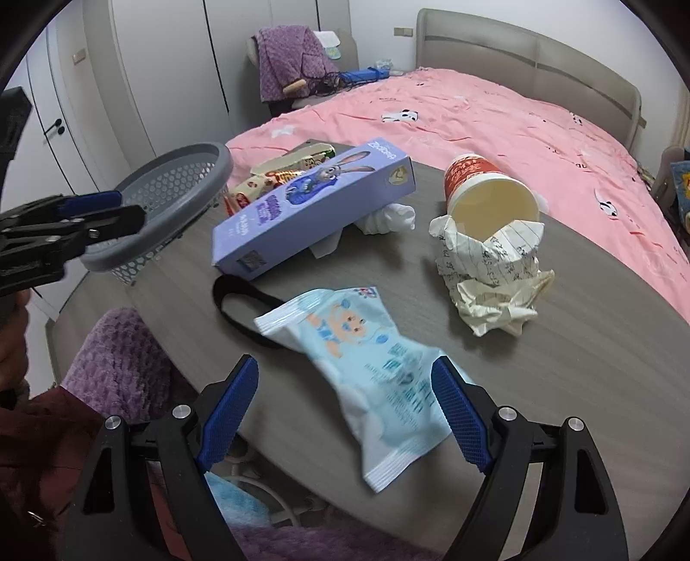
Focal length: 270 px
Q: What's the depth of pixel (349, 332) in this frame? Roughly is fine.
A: 5 inches
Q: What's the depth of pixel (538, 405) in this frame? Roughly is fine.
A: 5 inches
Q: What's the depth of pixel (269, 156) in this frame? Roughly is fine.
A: 19 inches
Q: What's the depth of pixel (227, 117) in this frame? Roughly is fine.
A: 47 inches
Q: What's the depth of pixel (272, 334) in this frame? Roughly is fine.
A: 5 inches
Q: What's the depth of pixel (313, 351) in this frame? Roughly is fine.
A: 5 inches
